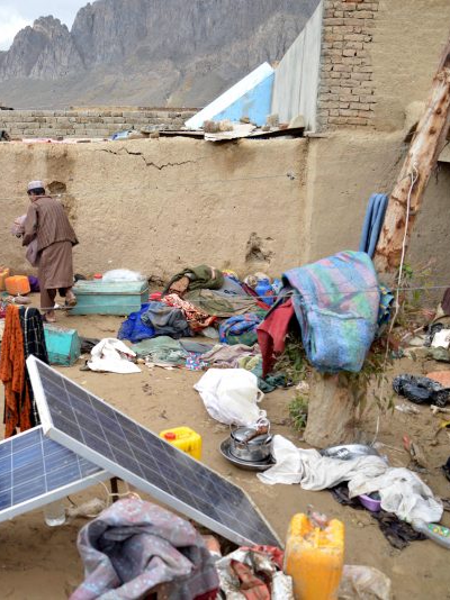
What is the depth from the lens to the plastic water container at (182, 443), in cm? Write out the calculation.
Edges: (159, 432), (201, 457)
Real size across the view ≈ 34.7 cm
Size in the image = √((201 - 159)² + (457 - 432)²) = 49 px
Focal length ≈ 590 px
Distance from the camera = focal length · real size / size in the image = 590 · 34.7 / 49 = 417.8 cm
